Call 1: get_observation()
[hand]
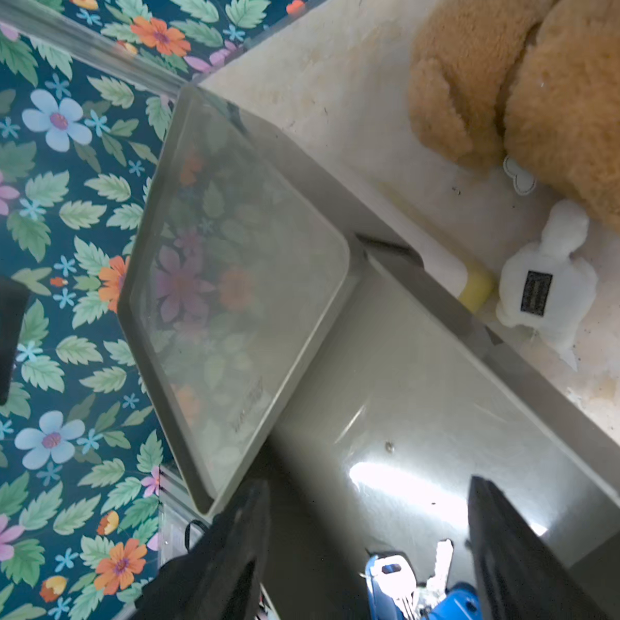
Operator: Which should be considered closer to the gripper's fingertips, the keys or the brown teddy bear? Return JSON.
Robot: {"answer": "keys"}
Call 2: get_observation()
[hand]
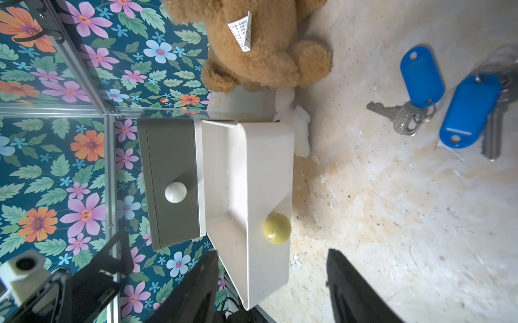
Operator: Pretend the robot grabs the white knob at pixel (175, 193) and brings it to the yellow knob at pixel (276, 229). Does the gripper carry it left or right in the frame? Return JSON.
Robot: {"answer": "right"}
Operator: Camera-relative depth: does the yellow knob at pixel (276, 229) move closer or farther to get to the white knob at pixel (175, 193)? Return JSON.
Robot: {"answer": "farther"}
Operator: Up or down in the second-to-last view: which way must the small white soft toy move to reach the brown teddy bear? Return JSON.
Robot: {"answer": "up"}
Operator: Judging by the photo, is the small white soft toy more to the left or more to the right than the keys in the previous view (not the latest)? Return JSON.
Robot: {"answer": "right"}
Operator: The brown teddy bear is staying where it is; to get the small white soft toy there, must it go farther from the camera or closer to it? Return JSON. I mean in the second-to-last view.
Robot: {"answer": "closer"}
